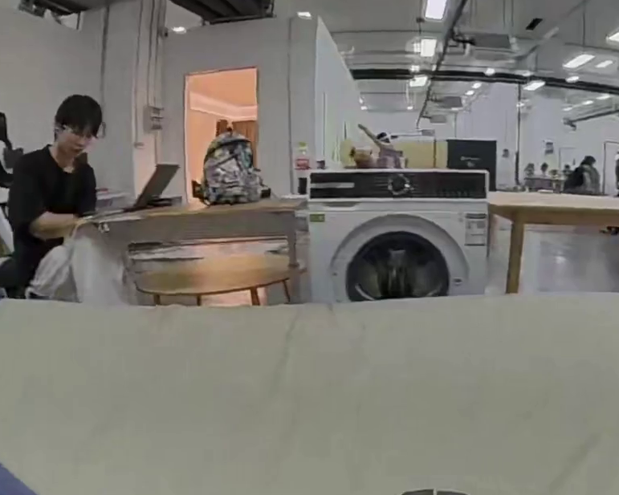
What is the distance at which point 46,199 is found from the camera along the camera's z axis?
1.715 metres

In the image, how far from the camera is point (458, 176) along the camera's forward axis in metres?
1.418

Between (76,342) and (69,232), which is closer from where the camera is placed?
(76,342)

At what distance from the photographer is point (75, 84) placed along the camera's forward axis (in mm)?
5812

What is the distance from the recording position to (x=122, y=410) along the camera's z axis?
1.836 feet

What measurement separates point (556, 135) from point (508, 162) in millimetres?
1022

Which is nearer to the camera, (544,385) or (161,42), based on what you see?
(544,385)

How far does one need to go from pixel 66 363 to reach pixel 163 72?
687.1cm

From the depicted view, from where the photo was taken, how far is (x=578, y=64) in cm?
697.8

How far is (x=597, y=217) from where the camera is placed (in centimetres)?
134.6

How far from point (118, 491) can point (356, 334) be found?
0.472m

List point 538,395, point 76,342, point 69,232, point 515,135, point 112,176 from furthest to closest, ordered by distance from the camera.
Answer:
point 515,135
point 112,176
point 69,232
point 76,342
point 538,395

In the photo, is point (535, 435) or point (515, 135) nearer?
point (535, 435)

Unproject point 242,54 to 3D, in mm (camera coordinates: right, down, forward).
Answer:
(-1096, -2844, 6496)

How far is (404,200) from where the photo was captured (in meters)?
1.445

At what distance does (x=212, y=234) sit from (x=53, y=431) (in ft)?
4.167

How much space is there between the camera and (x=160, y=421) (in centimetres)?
52.6

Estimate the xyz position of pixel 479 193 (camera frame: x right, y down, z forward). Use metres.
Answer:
(0.548, -0.184, 1.415)

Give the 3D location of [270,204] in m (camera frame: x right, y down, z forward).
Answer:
(-0.144, -0.155, 1.688)

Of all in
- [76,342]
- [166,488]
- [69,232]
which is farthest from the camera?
[69,232]

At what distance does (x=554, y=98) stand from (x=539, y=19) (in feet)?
6.094

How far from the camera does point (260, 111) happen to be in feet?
21.621

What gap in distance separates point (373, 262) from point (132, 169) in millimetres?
5484
